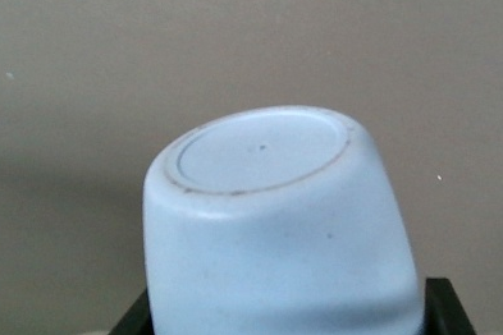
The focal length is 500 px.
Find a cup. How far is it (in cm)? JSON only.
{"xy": [286, 294], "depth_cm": 11.1}
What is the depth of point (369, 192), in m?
0.122
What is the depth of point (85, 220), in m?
0.487
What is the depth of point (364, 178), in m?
0.121
